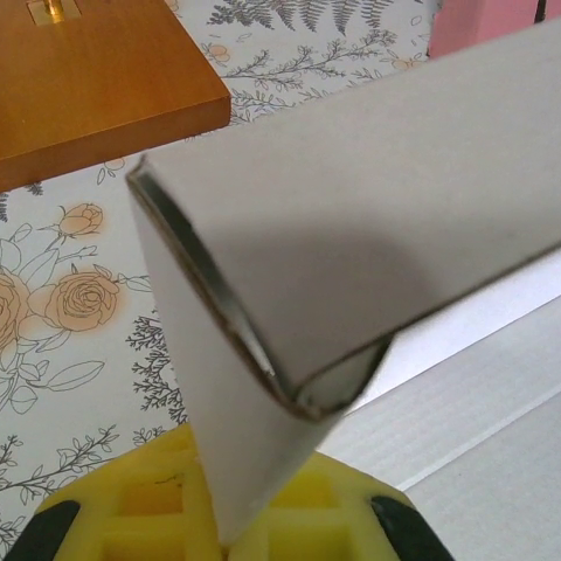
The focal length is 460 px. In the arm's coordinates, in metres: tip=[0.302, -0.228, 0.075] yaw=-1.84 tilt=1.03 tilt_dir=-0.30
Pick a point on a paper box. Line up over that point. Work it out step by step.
Paper box: at (305, 233)
Spot straight below the gripper: (226, 447)
Offset right in the picture ≈ 0.006 m
Offset up in the picture ≈ 0.011 m
Picture right, in the arm's axes = (cos(yaw), sin(yaw)) = (cos(-1.84), sin(-1.84)) = (-0.266, -0.964)
Picture up, in the arm's axes = (-sin(yaw), cos(yaw)) = (0.964, -0.266)
Move = offset right · picture right + offset up · picture up = 0.006 · (-0.266, -0.964) + 0.011 · (0.964, -0.266) = (0.009, -0.009) m
Goal = tip + move = (0.302, -0.228) + (0.009, -0.009) = (0.311, -0.237) m
Length of the move = √(0.009² + (-0.009)²) = 0.013 m
Lined up to begin with (within 0.02 m)? 0.013 < 0.02, so yes
